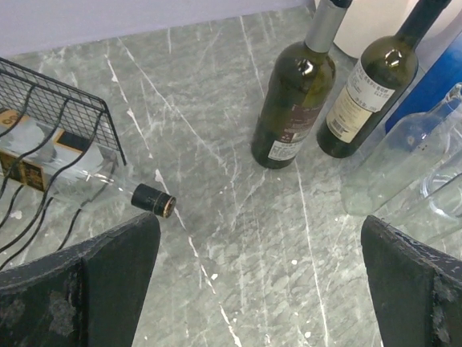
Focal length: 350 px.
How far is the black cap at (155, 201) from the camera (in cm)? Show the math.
Real span ≈ 5.0 cm
Opposite edges: (133, 192), (172, 208)
Span in pixels = sqrt((172 - 133)^2 + (208 - 192)^2) = 42 px
Depth = focal length * real span / span in pixels = 350 * 5.0 / 42 = 41.7 cm
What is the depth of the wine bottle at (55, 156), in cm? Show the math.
Real span ≈ 7.6 cm
Opposite edges: (42, 191), (66, 131)
Span in pixels = sqrt((66 - 42)^2 + (191 - 131)^2) = 65 px
Depth = focal length * real span / span in pixels = 350 * 7.6 / 65 = 40.9 cm
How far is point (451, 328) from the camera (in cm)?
8.0
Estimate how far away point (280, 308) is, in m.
0.45
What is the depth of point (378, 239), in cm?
12.9
